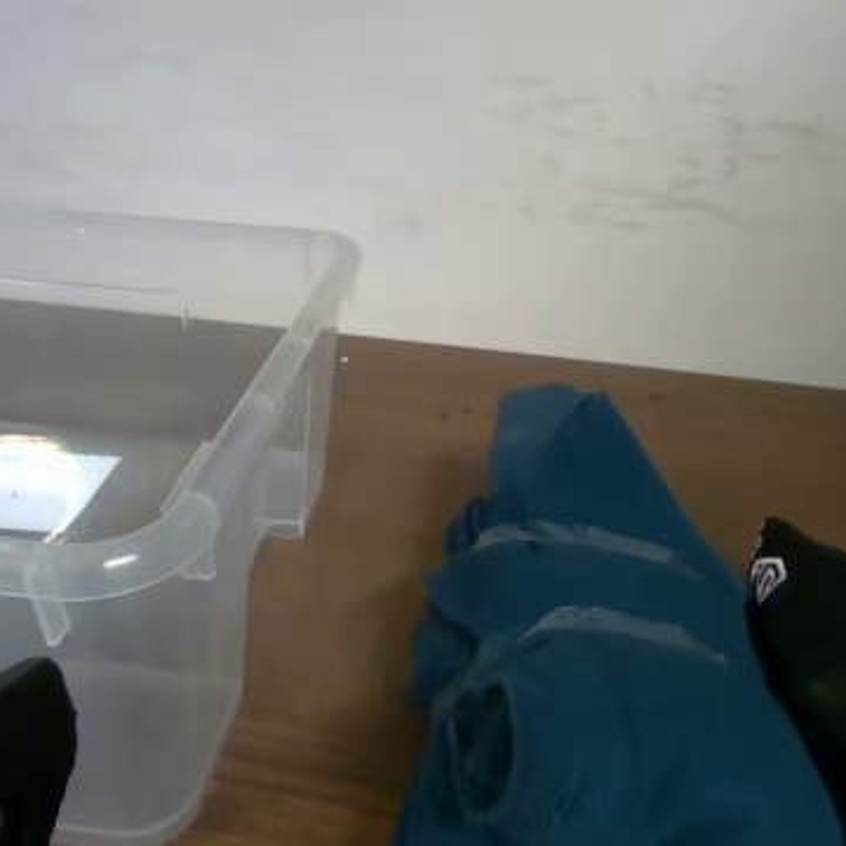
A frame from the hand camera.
<question>Would a gripper starting at the left edge of the image have more or less risk of hitting the container near column 10, row 391 than one at the right edge?</question>
<answer>more</answer>
<question>If only the left half of the picture were kept, would the part of the teal garment near column 616, row 739 be cropped out?</question>
<answer>yes</answer>
